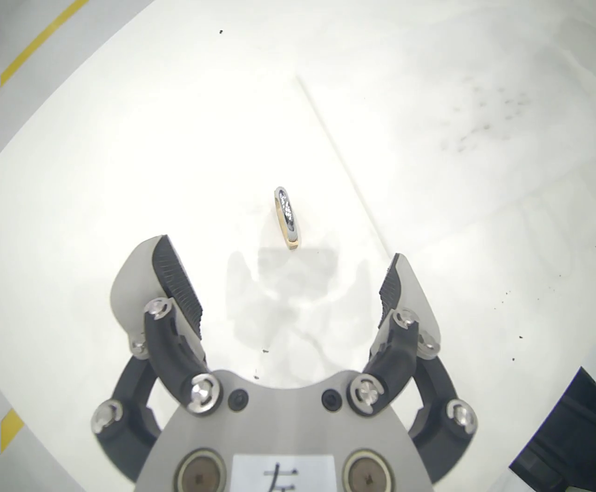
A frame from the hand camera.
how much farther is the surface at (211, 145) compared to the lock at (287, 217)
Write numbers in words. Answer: Three centimetres.
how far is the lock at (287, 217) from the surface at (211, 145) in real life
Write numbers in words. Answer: Eleven centimetres.
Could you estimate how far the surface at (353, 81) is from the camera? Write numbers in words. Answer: Twenty centimetres.
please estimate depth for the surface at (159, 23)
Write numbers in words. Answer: Twenty-one centimetres.
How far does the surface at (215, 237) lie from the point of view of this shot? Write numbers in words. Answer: Twenty centimetres.
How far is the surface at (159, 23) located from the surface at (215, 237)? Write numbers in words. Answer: Twenty-four centimetres.
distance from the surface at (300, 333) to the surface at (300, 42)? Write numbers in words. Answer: Twenty-eight centimetres.
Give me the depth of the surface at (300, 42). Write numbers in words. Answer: Twenty-one centimetres.
